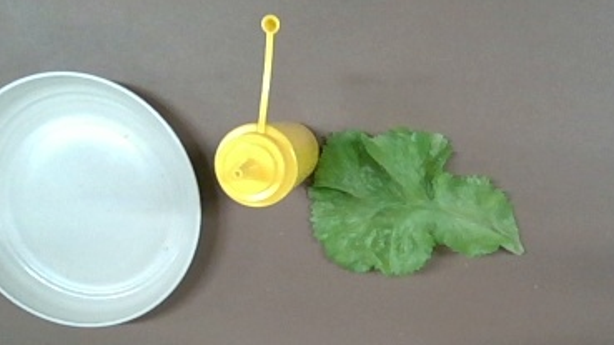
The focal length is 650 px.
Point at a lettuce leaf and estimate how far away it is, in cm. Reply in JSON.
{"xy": [386, 205], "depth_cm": 49.7}
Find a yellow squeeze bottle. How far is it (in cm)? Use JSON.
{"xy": [265, 157], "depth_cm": 35.3}
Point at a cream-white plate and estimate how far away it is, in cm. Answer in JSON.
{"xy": [77, 197], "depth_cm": 51.4}
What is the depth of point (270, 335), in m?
0.538
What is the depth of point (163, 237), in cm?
51.4
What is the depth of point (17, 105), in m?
0.489
